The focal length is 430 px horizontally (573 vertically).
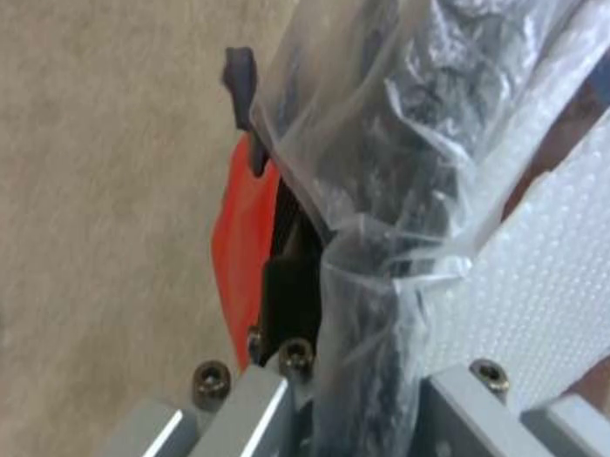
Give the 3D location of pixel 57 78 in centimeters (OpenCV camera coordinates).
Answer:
(-21.4, -9.7, 35.5)

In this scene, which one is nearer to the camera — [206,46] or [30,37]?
[30,37]

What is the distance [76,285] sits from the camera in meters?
0.347

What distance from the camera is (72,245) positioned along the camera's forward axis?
34.8cm

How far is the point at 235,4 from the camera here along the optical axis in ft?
1.452

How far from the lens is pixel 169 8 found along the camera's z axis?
0.411 metres

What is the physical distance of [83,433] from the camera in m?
0.340

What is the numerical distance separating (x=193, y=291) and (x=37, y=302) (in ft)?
0.424

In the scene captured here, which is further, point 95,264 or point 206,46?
point 206,46

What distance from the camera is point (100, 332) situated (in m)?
0.353

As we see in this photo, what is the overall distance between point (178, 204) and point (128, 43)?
0.120 meters

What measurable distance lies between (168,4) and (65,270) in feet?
0.696

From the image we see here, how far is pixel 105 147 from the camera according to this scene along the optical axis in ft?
1.205

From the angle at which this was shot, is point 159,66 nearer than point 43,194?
No

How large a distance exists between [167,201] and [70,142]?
3.54 inches

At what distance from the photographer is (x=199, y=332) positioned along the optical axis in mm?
392

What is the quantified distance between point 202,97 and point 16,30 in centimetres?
16.1

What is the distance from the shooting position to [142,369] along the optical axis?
0.367 meters

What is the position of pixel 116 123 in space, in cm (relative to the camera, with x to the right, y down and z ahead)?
(-17.0, -7.1, 37.3)

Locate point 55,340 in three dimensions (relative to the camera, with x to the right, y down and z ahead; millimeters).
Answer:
(-207, 70, 336)

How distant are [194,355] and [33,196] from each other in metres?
0.171
